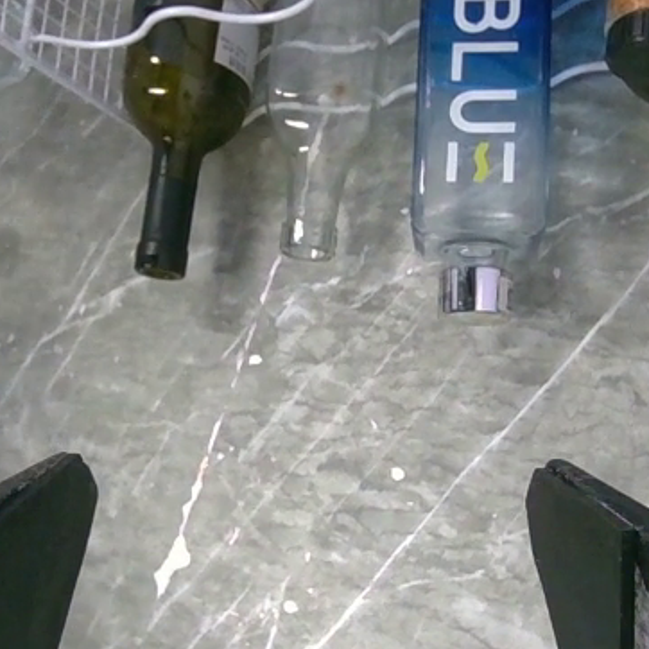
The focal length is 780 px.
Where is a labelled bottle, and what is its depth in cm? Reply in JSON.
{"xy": [484, 29], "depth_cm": 35.1}
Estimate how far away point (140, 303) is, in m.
0.50
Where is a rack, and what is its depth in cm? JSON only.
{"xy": [52, 6], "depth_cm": 41.8}
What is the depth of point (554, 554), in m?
0.13
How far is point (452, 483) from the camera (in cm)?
39.7
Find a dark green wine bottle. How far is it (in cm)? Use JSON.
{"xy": [189, 69], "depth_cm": 42.9}
